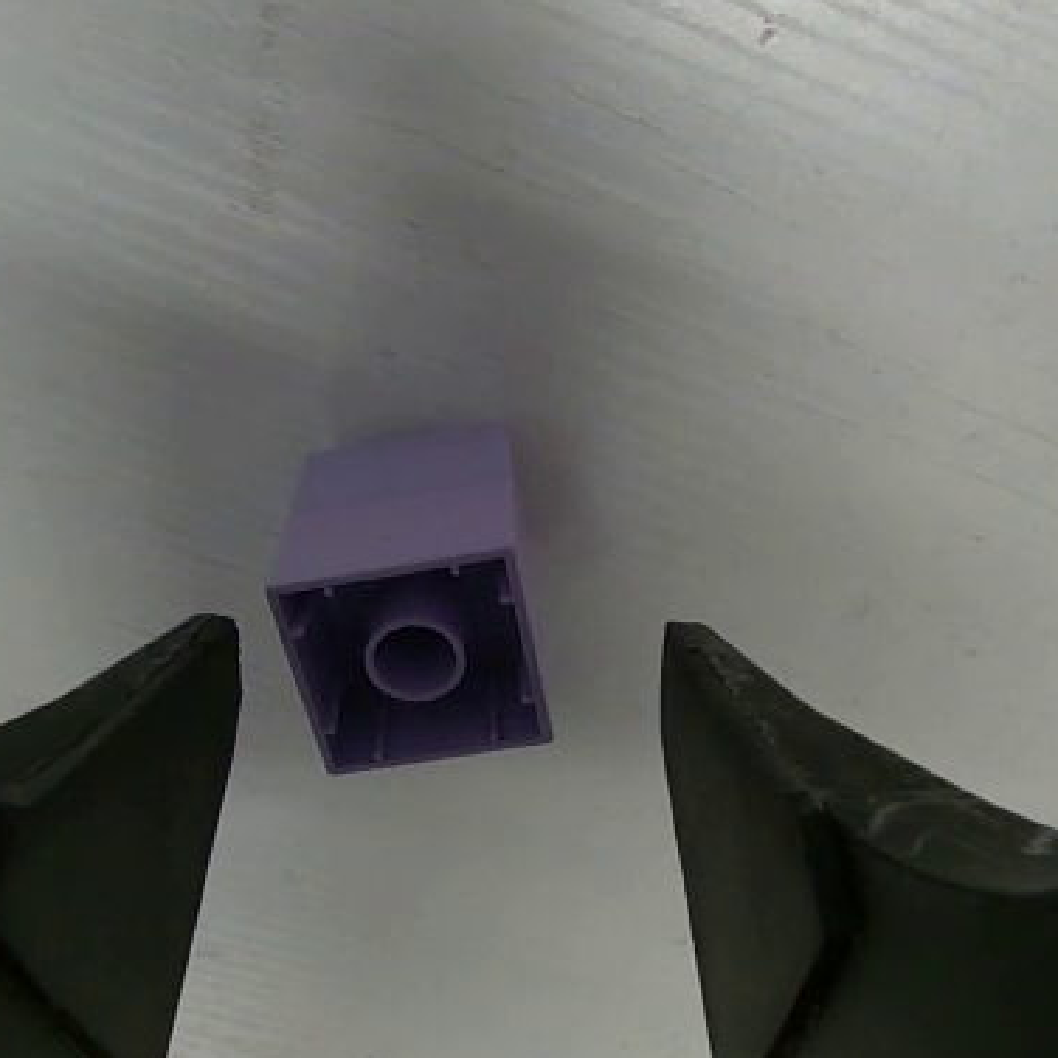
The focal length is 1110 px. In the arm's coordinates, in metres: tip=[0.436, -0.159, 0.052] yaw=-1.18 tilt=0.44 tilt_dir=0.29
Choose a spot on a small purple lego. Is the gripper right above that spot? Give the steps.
Small purple lego: pixel (395, 592)
Going straight down, the gripper lands at: (442, 644)
Error right in the picture: about -0.005 m
Error up in the picture: about 0.008 m
Picture right, in the arm's axes = (cos(yaw), sin(yaw)) = (cos(-1.18), sin(-1.18)) = (0.381, -0.925)
Picture up, in the arm's axes = (-sin(yaw), cos(yaw)) = (0.925, 0.381)
Move = error right * picture right + error up * picture up = -0.005 * (0.381, -0.925) + 0.008 * (0.925, 0.381) = (0.005, 0.008) m
Goal = tip + move = (0.436, -0.159) + (0.005, 0.008) = (0.441, -0.151) m
Distance to move = sqrt(0.005^2 + 0.008^2) = 0.009 m
Lined up (within 0.02 m)? 0.009 < 0.02, so yes
